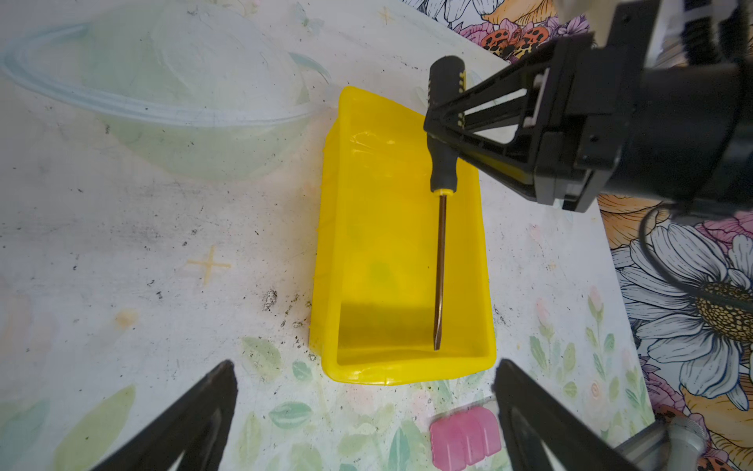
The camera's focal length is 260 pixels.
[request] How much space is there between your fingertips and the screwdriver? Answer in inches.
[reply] around 7.6 in
